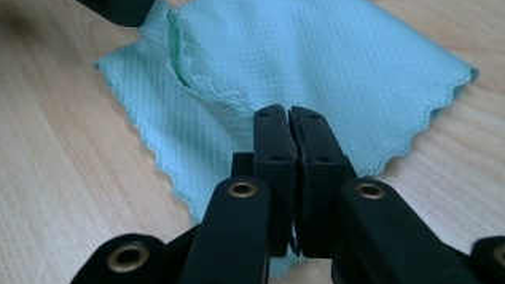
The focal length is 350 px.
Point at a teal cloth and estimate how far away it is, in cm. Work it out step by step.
Pixel: (282, 40)
Opposite edges: (156, 155), (387, 13)
Apparent size = sqrt((387 - 156)**2 + (155 - 13)**2) = 271 px
Physical size ~ 12.1 cm
Distance from the camera = focal length * physical size / apparent size = 350 * 12.1 / 271 = 15.6 cm
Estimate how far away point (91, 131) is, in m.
0.155
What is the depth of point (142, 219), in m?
0.131
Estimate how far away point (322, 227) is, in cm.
7.6
